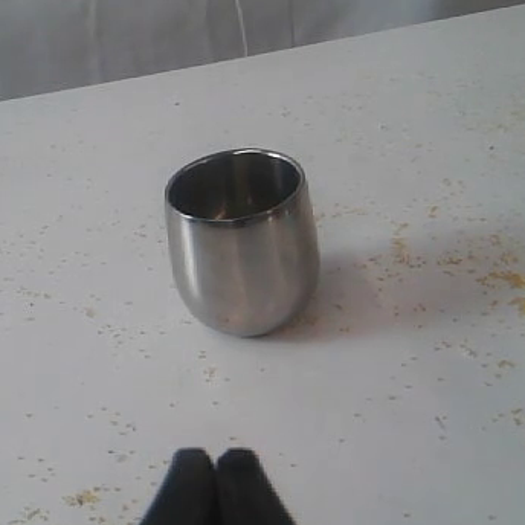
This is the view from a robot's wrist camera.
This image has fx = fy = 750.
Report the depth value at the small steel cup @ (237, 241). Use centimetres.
about 33.0 cm

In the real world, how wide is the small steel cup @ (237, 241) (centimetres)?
about 7.0 cm

